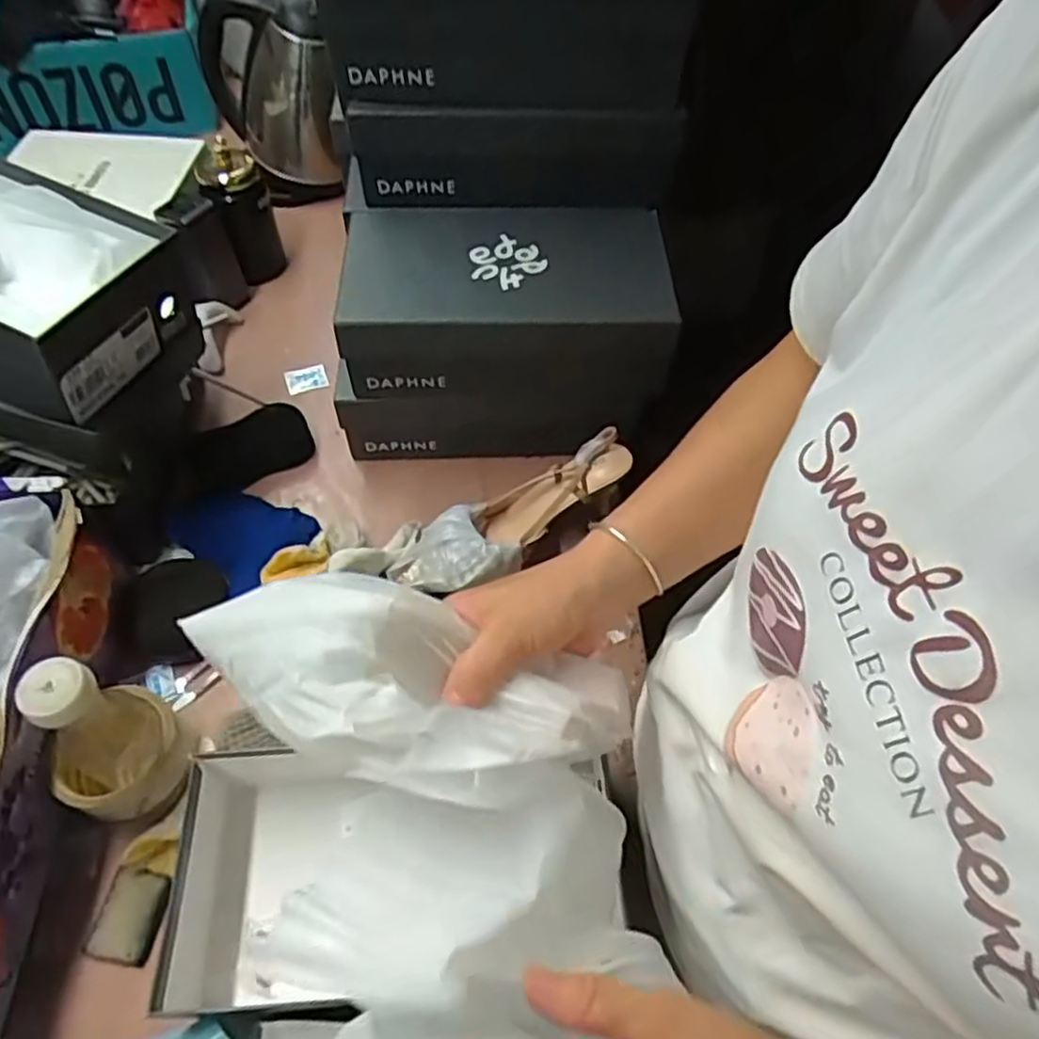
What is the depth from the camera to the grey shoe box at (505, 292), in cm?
71.4
